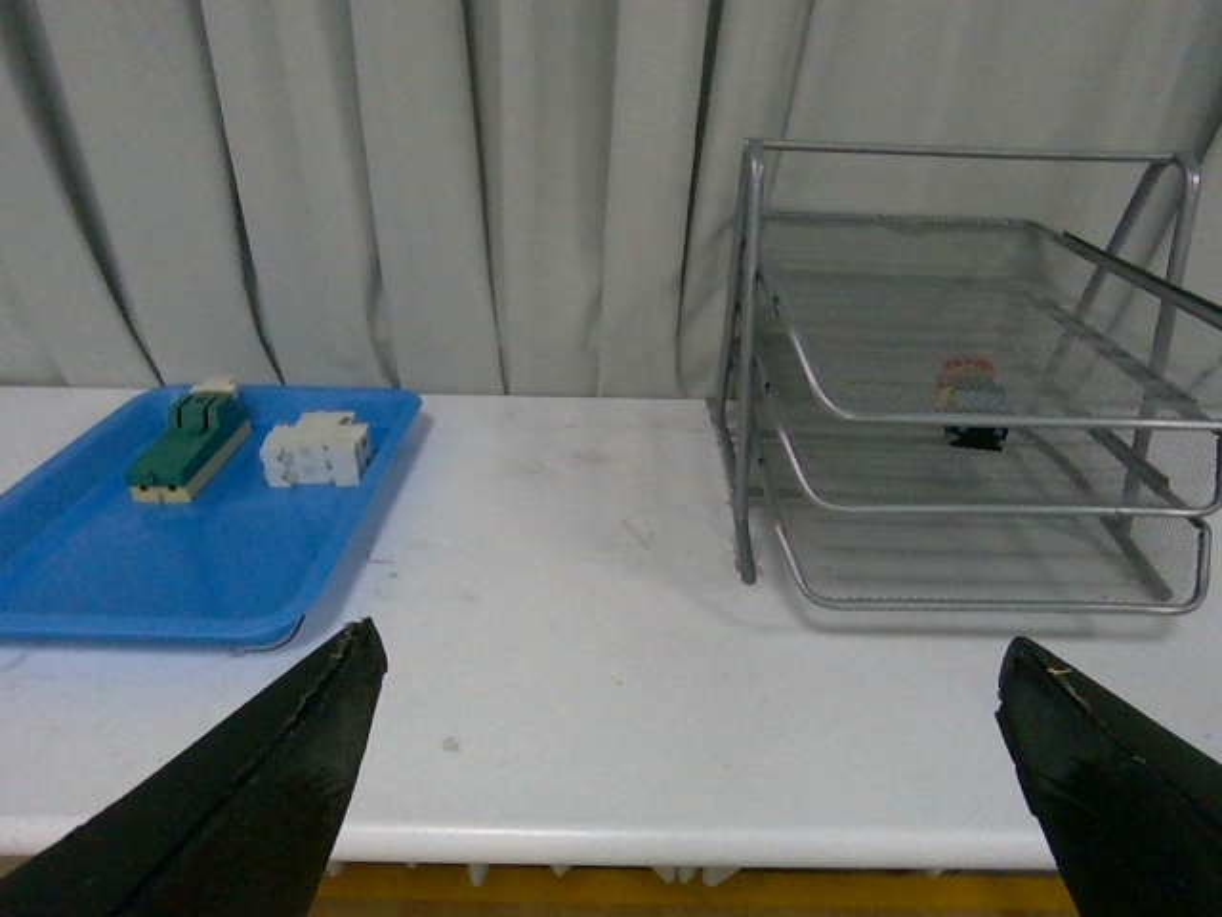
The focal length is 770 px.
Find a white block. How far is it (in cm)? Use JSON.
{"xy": [314, 451], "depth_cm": 60.5}
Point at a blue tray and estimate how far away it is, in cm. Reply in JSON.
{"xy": [113, 572], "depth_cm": 52.0}
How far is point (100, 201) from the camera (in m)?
0.636
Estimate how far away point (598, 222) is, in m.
0.646
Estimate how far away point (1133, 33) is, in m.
0.567
